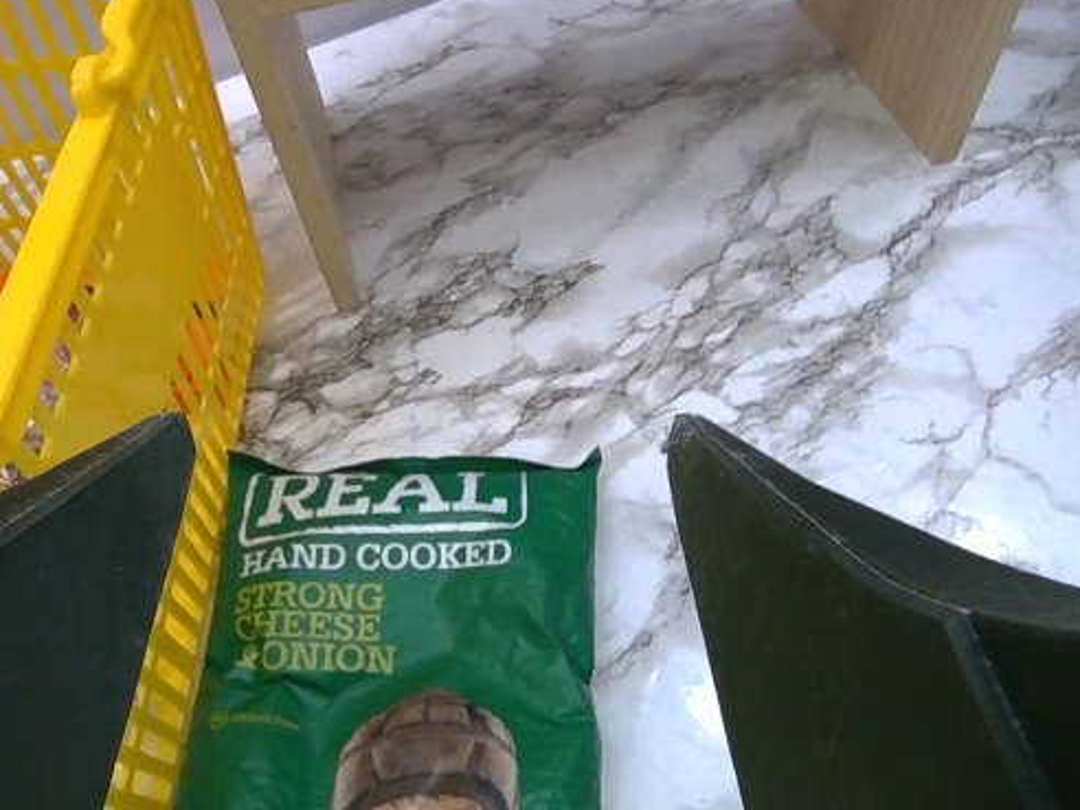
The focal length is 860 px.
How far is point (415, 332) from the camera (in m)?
0.512
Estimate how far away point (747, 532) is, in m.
0.112
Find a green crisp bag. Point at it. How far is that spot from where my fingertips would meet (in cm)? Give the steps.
Where the fingertips would meet: pixel (425, 437), depth ≈ 14.9 cm
Green crisp bag: pixel (402, 648), depth ≈ 36.2 cm
Forward = object depth − fingertip depth = 36.2 − 14.9 = 21.3 cm
Right of the fingertips ≈ -1.9 cm
Down from the fingertips ≈ 11.6 cm
Distance = √(forward² + right² + down²) = √(21.3² + (-1.9)² + 11.6²) = 24.3 cm
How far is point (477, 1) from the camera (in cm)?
71.7
